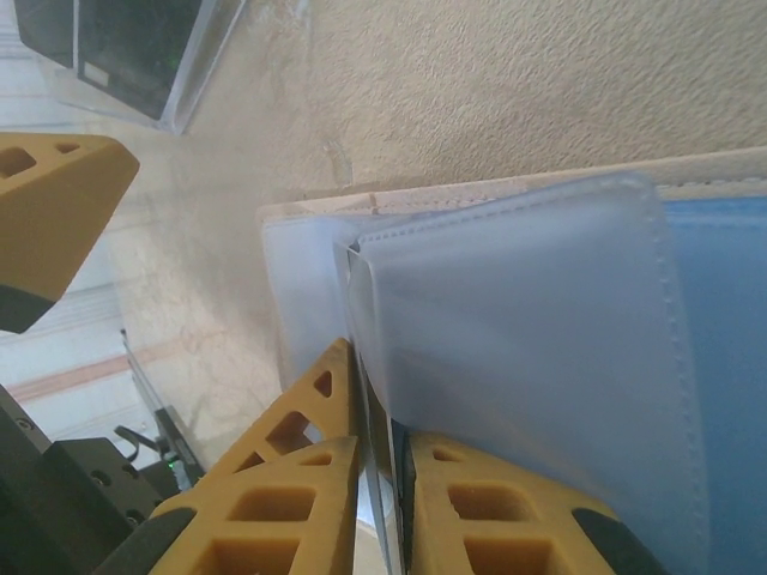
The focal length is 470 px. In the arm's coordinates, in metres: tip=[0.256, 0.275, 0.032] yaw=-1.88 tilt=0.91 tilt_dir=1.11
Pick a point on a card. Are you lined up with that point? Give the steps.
Card: pixel (360, 310)
Where the gripper would land if it went straight down: (391, 451)
Gap right in the picture ≈ -0.017 m
Gap up in the picture ≈ 0.024 m
Picture right, in the arm's axes = (cos(yaw), sin(yaw)) = (cos(-1.88), sin(-1.88)) = (-0.304, -0.953)
Picture up, in the arm's axes = (-sin(yaw), cos(yaw)) = (0.953, -0.304)
Move = gap right * picture right + gap up * picture up = -0.017 * (-0.304, -0.953) + 0.024 * (0.953, -0.304) = (0.028, 0.009) m
Goal = tip + move = (0.256, 0.275) + (0.028, 0.009) = (0.284, 0.284) m
Length of the move = sqrt(0.028^2 + 0.009^2) = 0.029 m
Lined up (within 0.02 m)? 0.029 >= 0.02, so no
